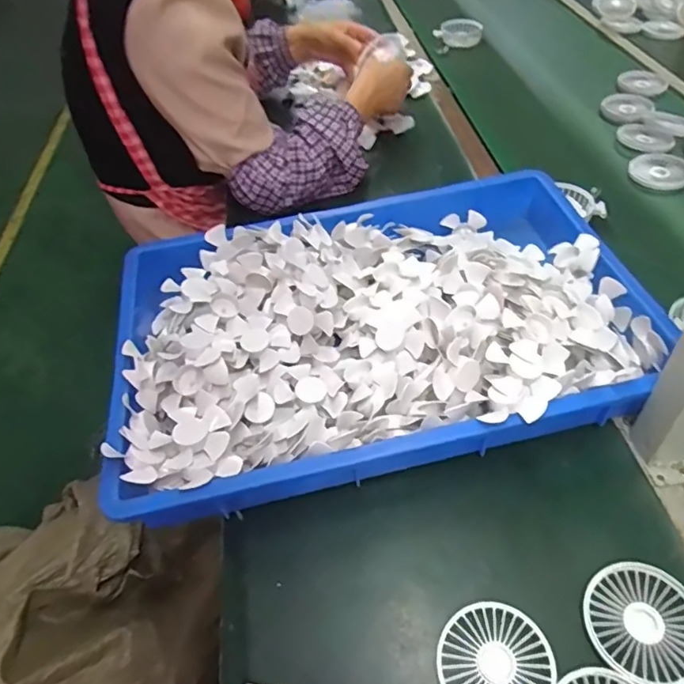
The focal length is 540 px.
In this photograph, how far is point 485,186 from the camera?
0.721 m

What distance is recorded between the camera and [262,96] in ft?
3.433

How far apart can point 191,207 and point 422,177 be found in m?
0.386

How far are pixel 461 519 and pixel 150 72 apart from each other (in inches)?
24.91

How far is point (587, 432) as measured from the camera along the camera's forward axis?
530mm

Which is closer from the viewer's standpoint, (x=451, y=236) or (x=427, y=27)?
(x=451, y=236)

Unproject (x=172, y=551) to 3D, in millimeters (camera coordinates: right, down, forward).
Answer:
(-339, 422, 1100)

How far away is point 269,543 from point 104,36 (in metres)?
0.664

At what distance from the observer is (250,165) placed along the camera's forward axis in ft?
2.504

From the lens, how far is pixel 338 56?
0.986m

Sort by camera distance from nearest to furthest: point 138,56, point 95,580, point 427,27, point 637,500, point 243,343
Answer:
point 637,500 → point 243,343 → point 138,56 → point 95,580 → point 427,27

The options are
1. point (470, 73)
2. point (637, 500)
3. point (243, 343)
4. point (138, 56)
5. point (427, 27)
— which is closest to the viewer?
point (637, 500)

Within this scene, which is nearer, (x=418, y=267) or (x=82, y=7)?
(x=418, y=267)

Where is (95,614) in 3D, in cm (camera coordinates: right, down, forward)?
(-45.6, 50.7, 102.0)

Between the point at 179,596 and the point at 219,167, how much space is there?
795 mm

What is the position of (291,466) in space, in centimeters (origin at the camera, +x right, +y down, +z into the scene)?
(-4.4, 11.0, 47.7)

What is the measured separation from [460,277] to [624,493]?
271 millimetres

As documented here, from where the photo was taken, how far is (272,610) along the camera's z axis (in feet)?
1.528

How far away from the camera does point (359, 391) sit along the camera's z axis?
54.0 centimetres

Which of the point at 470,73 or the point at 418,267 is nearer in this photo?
the point at 418,267

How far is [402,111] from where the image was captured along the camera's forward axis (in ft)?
3.341

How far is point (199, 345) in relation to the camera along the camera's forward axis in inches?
22.11

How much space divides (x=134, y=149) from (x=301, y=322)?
43.4 centimetres
